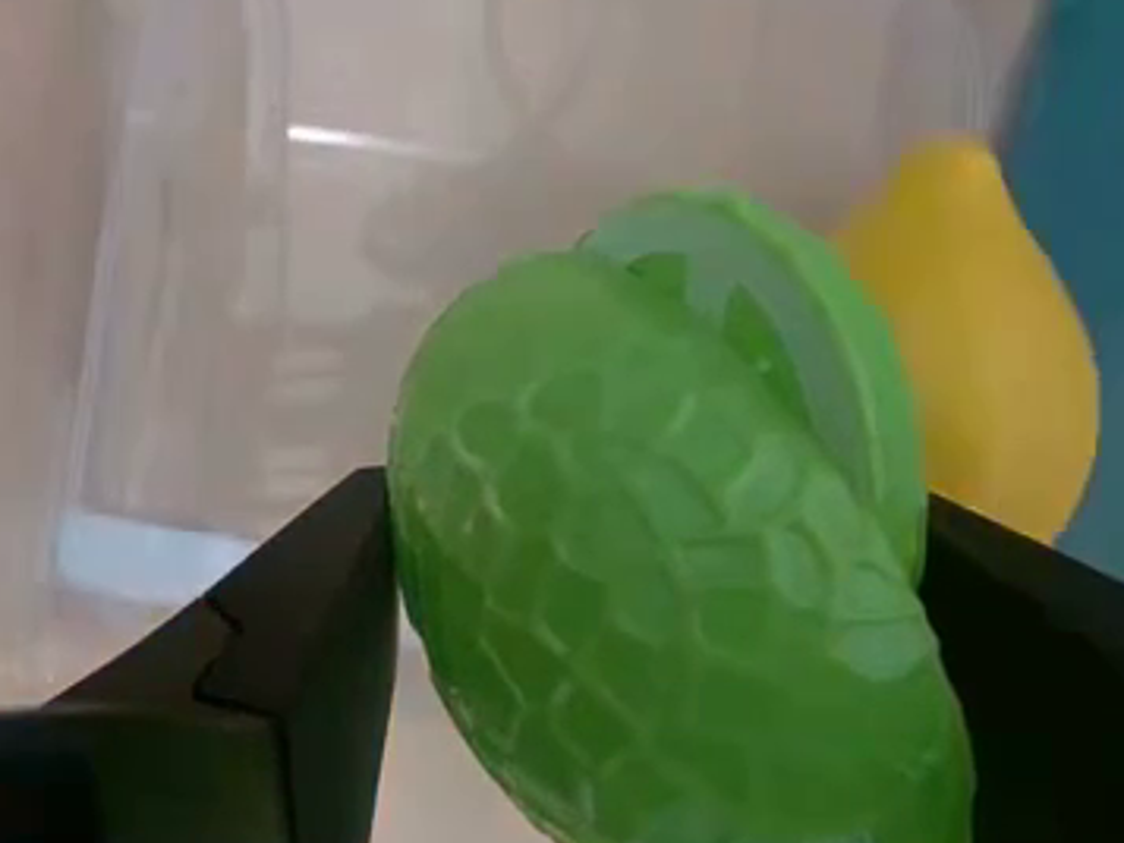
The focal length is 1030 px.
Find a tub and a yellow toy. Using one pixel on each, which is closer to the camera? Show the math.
Tub: at (486, 124), depth ≈ 14.9 cm
Yellow toy: at (980, 360), depth ≈ 11.6 cm
Comparison: 11.6 < 14.9
Answer: yellow toy
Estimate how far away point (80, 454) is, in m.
0.153
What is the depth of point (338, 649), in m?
0.077
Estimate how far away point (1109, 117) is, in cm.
15.0
